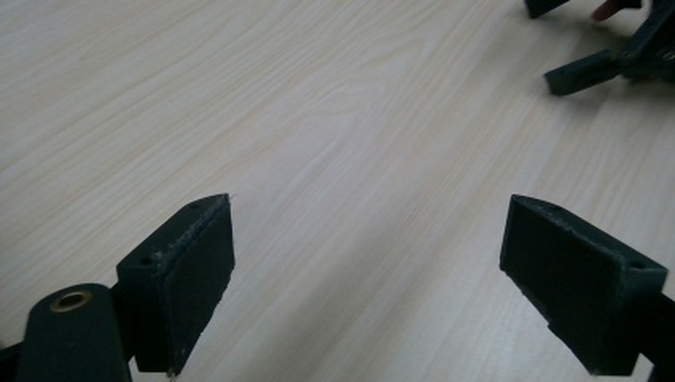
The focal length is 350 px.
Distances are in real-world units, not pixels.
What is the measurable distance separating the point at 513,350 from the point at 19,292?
0.26m

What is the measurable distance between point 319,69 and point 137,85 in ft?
0.44

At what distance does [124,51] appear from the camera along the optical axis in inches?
10.43

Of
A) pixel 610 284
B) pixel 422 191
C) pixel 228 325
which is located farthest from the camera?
pixel 422 191

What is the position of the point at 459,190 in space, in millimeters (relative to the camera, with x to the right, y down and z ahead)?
(79, -1, 223)

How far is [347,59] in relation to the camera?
0.27 meters

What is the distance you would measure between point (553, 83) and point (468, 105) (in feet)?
0.22

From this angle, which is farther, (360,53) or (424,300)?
(360,53)

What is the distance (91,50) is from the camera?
0.26 meters

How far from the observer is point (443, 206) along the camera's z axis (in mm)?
217

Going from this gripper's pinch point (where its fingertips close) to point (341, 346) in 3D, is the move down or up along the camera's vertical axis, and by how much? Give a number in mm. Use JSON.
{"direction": "down", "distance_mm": 72}

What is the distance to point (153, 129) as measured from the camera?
0.23 m

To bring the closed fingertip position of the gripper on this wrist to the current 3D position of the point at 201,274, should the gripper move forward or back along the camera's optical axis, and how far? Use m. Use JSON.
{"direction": "back", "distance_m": 0.036}

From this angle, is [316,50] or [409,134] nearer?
[409,134]

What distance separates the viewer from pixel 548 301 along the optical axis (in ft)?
0.26

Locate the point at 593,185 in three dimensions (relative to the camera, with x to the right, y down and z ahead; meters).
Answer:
(0.173, -0.004, 0.232)

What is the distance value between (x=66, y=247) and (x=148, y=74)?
0.14 m

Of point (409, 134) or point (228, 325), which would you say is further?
point (409, 134)

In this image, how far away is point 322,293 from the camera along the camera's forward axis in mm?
187

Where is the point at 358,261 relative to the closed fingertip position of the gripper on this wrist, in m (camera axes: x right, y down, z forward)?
(0.003, 0.033, 0.083)

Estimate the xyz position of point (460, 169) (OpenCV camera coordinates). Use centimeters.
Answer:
(8.2, -1.5, 23.1)

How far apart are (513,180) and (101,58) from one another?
1.025 ft

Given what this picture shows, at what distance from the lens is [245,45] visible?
275mm

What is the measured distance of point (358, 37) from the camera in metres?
0.29

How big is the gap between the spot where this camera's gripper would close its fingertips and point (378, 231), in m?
0.10

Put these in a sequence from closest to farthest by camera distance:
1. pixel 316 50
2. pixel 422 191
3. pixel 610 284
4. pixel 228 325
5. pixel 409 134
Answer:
pixel 610 284 < pixel 228 325 < pixel 422 191 < pixel 409 134 < pixel 316 50

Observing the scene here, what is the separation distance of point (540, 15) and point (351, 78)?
196 mm
